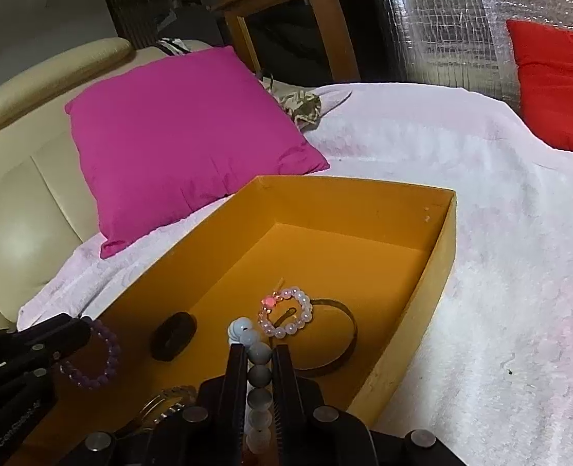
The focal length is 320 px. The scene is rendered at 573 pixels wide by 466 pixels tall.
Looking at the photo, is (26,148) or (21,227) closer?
(21,227)

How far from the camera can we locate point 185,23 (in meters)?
3.405

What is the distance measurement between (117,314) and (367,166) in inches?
16.18

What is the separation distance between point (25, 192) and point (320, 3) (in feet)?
2.827

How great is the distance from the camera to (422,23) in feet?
2.450

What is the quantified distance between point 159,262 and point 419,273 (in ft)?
0.695

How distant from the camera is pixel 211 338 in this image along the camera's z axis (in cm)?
23.7

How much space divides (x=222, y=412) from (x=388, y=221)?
0.216 metres

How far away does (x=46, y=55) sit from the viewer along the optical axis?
8.422 feet

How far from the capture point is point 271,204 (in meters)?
0.335

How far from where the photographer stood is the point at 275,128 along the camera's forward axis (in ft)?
1.661

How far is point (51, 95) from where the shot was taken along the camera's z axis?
0.566 metres

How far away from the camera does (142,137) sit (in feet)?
1.483

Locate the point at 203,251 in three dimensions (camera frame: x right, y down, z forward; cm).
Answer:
(-7.6, 1.7, 28.4)

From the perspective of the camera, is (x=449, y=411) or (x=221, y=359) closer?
(x=449, y=411)

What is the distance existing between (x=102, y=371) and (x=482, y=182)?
0.463 meters

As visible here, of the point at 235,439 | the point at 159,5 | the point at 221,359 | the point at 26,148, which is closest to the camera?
the point at 235,439

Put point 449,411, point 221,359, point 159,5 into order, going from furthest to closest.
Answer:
point 159,5
point 221,359
point 449,411

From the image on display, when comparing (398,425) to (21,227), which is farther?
(21,227)

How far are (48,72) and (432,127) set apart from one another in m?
0.846

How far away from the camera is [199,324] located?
0.256 meters

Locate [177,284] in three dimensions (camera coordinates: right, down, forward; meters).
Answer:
(-0.096, 0.045, 0.266)

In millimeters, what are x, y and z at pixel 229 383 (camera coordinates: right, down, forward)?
(-17, 45, 86)
